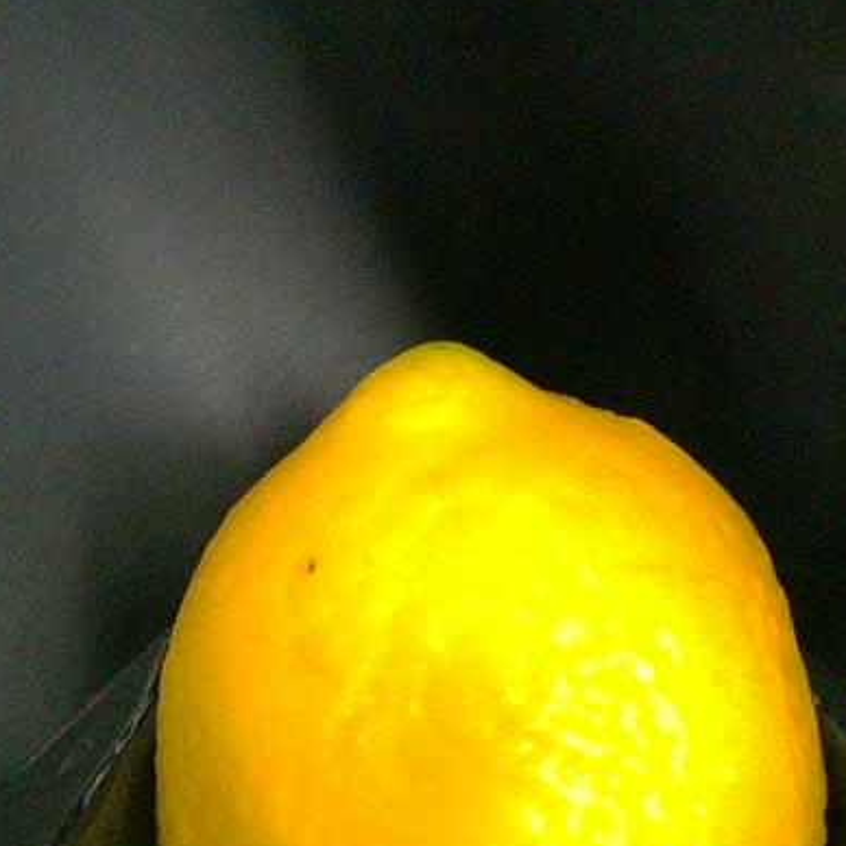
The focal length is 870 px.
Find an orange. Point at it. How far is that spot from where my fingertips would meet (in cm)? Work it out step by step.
Where the fingertips would meet: at (460, 665), depth ≈ 10.0 cm
Orange: at (487, 709), depth ≈ 6.4 cm
Forward = object depth − fingertip depth = 6.4 − 10.0 = -3.6 cm
Right of the fingertips ≈ -0.1 cm
Down from the fingertips ≈ -0.5 cm
Distance = √(forward² + right² + down²) = √((-3.6)² + (-0.1)² + (-0.5)²) = 3.6 cm
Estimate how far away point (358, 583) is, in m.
0.069
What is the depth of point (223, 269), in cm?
13.2
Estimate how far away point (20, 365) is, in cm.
12.5
